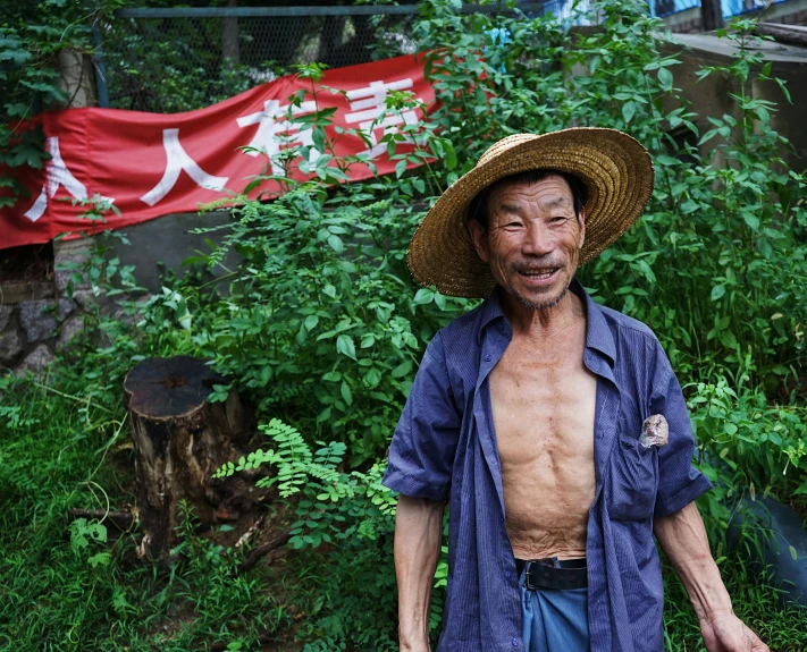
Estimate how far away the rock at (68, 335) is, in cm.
596.9
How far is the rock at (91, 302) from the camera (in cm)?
598.0
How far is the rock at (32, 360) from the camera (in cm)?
593.0
